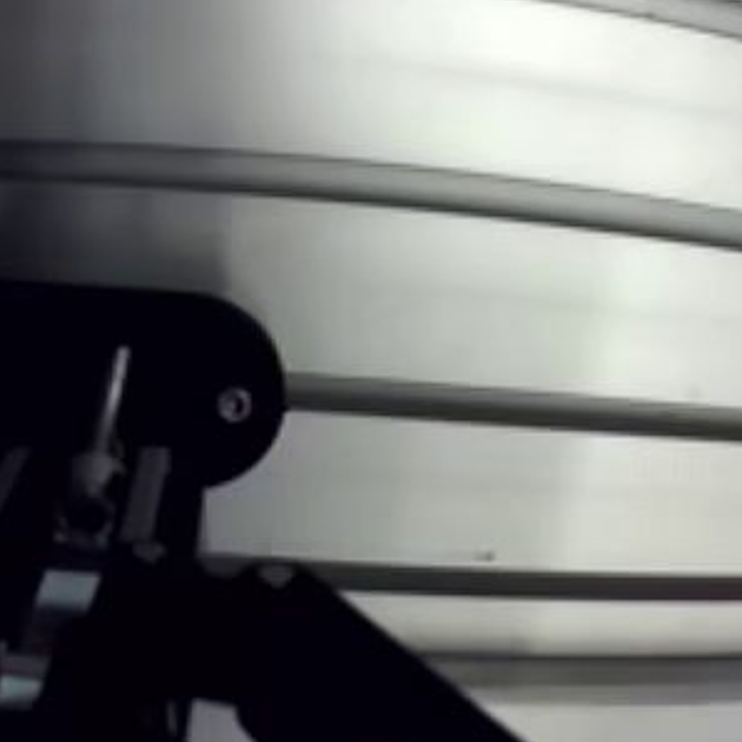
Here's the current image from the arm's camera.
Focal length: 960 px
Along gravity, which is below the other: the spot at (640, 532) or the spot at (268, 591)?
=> The spot at (640, 532).
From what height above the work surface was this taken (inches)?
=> Roughly 8.1 inches.
